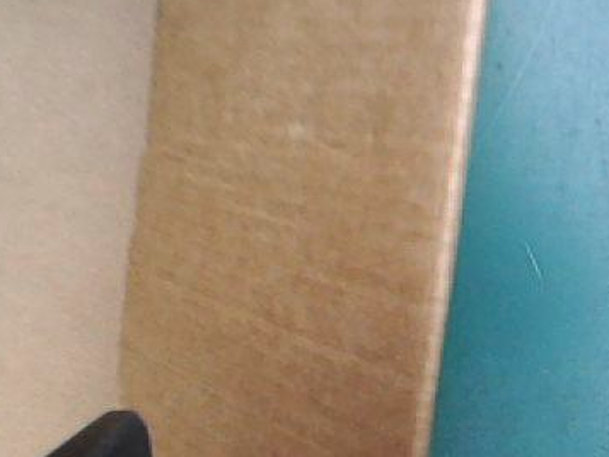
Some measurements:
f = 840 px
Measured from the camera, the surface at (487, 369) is 236mm away.
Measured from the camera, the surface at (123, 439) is 111mm away.
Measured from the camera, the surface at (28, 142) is 259mm away.
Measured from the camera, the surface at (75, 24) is 254mm away.
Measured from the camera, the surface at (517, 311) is 233mm away.
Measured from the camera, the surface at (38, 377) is 262mm away.
